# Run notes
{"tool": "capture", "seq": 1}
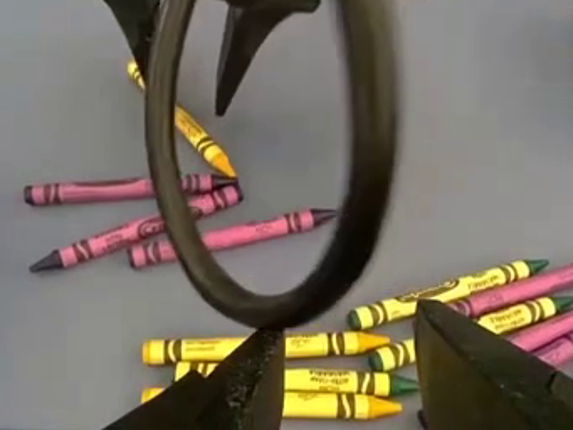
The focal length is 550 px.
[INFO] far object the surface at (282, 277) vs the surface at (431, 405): The surface at (282, 277).
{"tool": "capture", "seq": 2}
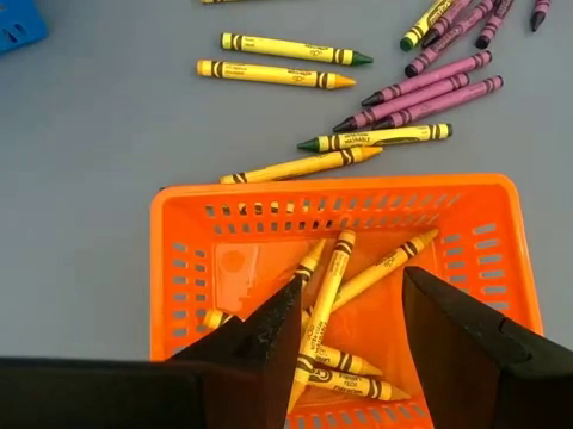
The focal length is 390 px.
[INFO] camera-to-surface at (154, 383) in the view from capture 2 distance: 36 millimetres.
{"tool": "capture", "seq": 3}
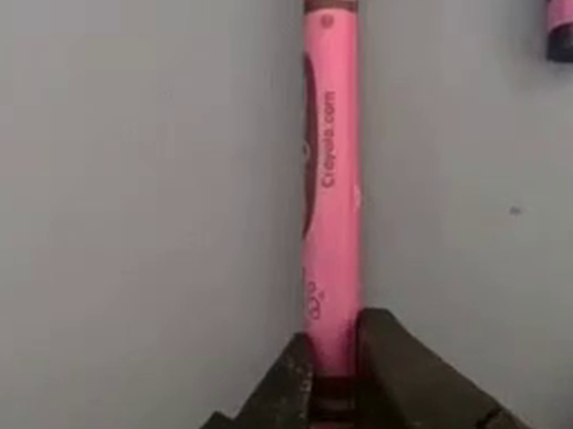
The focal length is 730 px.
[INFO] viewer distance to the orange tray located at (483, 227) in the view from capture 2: 176 millimetres.
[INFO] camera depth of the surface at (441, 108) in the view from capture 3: 115 millimetres.
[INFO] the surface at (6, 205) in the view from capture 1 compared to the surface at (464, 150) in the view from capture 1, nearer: The surface at (6, 205) in the view from capture 1.
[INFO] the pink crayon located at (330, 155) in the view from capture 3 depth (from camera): 105 millimetres.
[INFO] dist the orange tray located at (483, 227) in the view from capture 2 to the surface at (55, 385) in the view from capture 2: 180 millimetres.
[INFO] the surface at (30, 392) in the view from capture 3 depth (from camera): 108 millimetres.
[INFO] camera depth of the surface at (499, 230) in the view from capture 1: 244 millimetres.
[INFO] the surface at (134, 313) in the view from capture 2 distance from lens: 198 millimetres.
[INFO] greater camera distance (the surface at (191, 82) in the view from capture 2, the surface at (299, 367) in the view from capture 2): The surface at (191, 82) in the view from capture 2.
